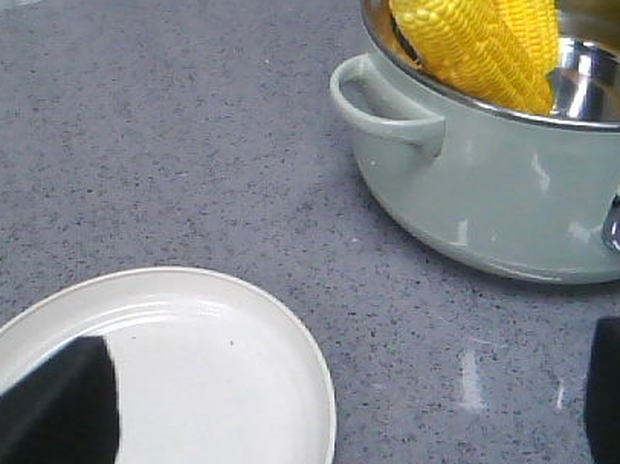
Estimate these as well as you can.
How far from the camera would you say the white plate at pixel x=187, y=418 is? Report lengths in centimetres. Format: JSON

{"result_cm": 39.8}

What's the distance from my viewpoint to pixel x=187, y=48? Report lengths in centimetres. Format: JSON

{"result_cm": 65.0}

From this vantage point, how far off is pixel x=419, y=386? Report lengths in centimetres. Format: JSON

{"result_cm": 41.4}

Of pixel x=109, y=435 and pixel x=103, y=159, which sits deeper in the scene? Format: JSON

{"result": "pixel x=103, y=159"}

